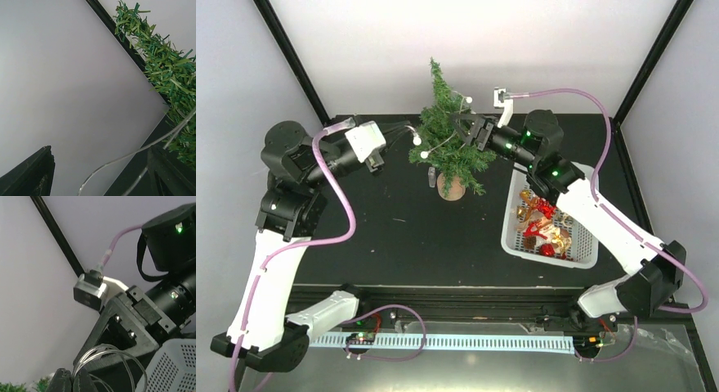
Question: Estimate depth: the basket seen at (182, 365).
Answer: Approximately 71.6 centimeters.

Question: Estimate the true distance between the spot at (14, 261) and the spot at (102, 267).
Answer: Approximately 54.4 centimeters.

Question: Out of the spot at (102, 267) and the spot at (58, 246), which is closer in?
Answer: The spot at (102, 267).

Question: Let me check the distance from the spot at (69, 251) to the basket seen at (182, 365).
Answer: Approximately 61.9 centimeters.

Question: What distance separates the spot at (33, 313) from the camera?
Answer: Approximately 75.2 centimeters.

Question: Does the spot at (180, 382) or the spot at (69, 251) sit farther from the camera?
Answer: The spot at (69, 251).

